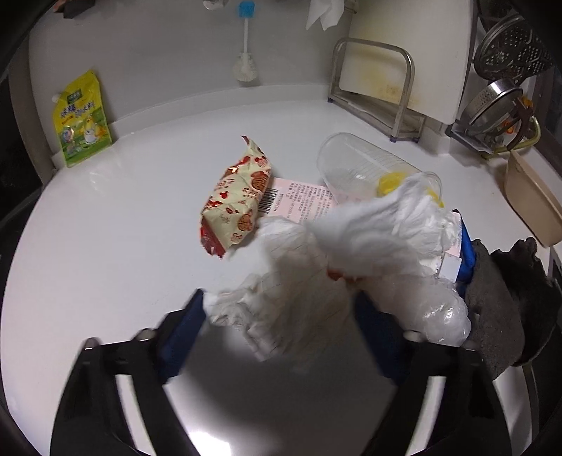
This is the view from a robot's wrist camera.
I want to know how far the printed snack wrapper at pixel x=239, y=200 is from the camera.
0.153 meters.
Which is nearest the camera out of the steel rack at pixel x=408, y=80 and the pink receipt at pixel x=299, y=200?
The pink receipt.
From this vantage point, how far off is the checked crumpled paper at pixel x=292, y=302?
0.125 meters.
